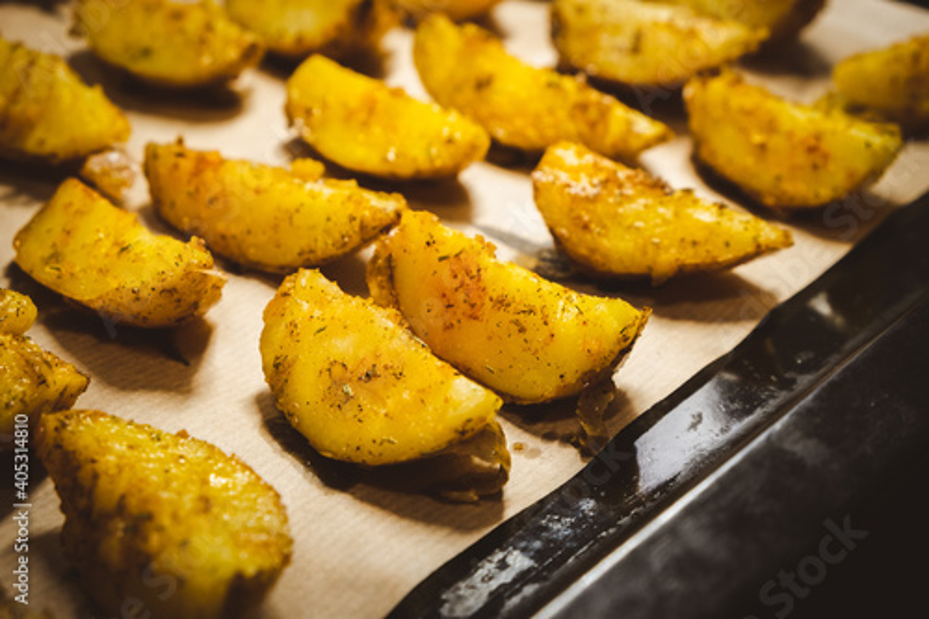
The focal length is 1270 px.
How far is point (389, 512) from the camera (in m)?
0.289
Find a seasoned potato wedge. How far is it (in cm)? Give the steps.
Position in the image: (498, 315)
Opposite edges: (376, 255), (614, 367)
Size in the image = √((614 - 376)² + (367 - 255)²) = 263 px
Real size ≈ 6.5 cm
Distance = focal length · real size / size in the image = 1270 · 6.5 / 263 = 31.4 cm
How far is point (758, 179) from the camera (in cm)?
38.8
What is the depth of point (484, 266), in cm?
32.1
